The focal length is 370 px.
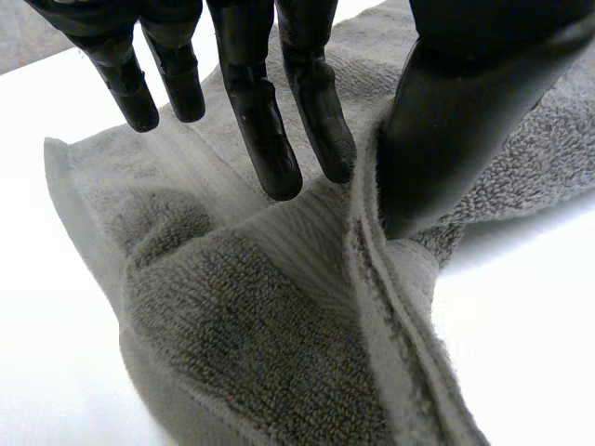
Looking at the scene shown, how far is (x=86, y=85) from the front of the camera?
48.5cm

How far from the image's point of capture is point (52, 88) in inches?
19.40

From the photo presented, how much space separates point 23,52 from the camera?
1.841ft

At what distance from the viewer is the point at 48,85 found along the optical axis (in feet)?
1.64

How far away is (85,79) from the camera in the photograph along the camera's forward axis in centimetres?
50.1

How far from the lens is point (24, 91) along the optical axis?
1.627ft

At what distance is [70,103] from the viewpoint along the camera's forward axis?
45.9 cm
